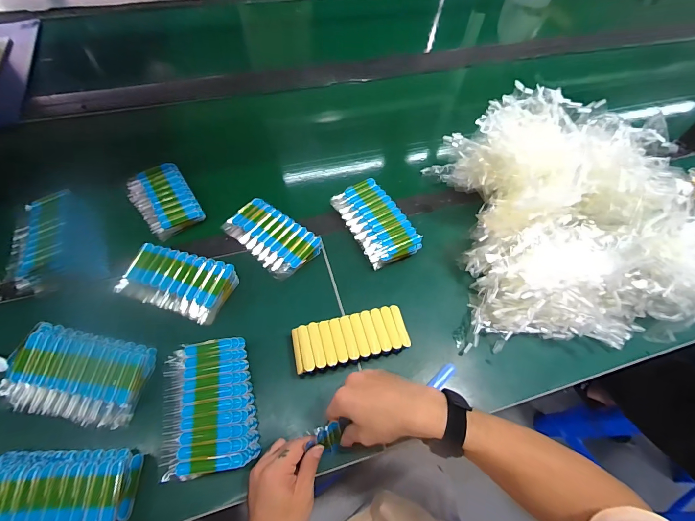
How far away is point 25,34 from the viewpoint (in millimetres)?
895

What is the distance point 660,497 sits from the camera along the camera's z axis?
3.525 ft

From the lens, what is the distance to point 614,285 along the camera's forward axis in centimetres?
47.5

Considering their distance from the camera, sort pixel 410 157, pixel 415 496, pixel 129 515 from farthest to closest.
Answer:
pixel 410 157 → pixel 415 496 → pixel 129 515

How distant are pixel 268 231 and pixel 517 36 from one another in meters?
2.180

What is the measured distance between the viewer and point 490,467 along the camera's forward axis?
1.101 ft

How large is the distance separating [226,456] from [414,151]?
1962mm

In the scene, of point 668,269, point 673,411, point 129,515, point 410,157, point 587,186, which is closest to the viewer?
point 129,515

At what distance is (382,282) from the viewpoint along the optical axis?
56.0 cm

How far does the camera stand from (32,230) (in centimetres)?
52.7

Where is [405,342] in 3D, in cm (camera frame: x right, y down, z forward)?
(8.2, 11.4, 47.0)

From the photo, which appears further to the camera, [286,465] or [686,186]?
[686,186]

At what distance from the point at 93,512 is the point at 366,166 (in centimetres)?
221.6

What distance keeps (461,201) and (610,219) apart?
0.755ft

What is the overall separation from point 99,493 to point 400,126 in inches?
82.48

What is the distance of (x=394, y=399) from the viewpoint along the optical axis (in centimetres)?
36.1

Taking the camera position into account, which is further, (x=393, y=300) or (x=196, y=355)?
(x=393, y=300)

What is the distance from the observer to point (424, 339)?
50.5 cm

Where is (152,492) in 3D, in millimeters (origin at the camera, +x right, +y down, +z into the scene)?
(-230, 275, 397)

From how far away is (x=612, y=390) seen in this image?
33.09 inches

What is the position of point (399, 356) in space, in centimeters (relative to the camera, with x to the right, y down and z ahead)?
(7.6, 14.0, 49.0)

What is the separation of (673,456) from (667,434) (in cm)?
4.9

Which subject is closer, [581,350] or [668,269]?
[668,269]
